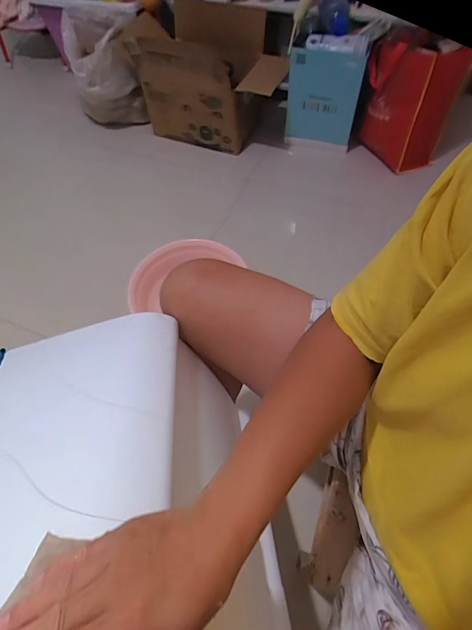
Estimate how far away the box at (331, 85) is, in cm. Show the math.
Endpoints: (326, 35), (326, 144)
Actual size ≈ 38.3 cm
Size in pixels = 144 - 35 = 109 px
Focal length ≈ 360 px
Depth = focal length * actual size / size in pixels = 360 * 38.3 / 109 = 126.5 cm
